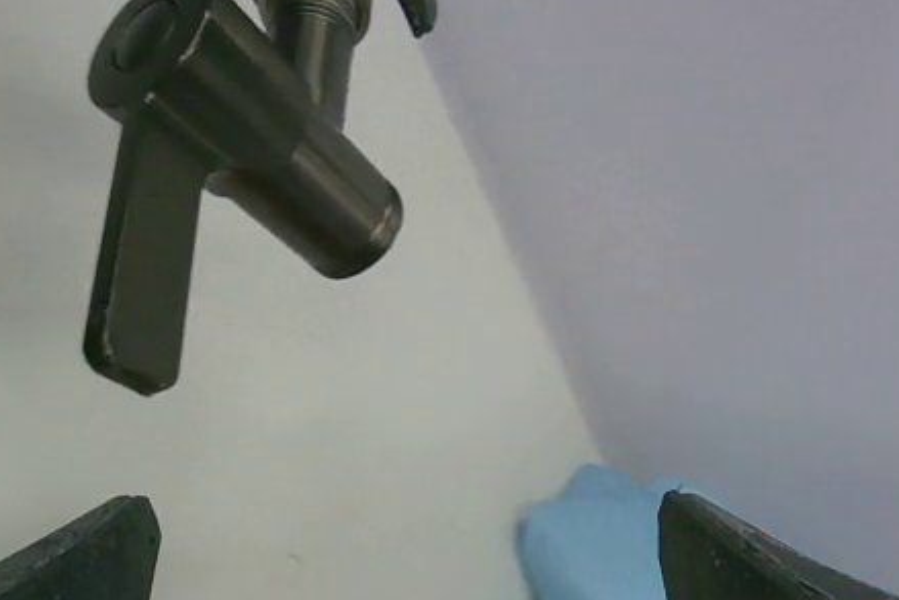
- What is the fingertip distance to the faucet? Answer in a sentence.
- Measured from the fingertips, the faucet is 3.1 inches away.
